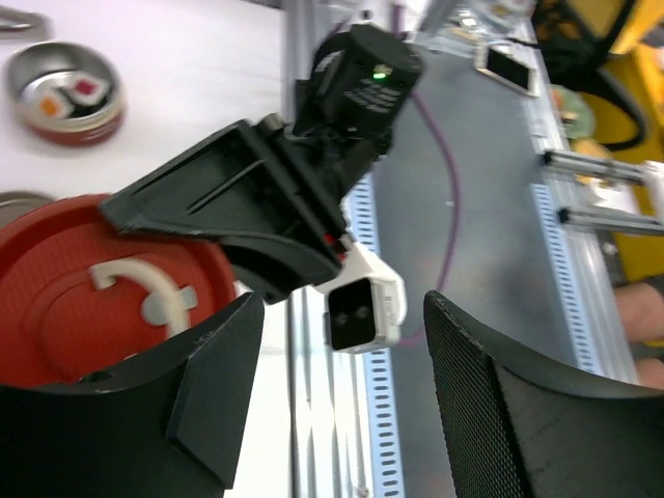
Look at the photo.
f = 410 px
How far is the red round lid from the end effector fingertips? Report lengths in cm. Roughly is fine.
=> 12
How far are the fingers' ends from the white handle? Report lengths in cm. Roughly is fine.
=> 9
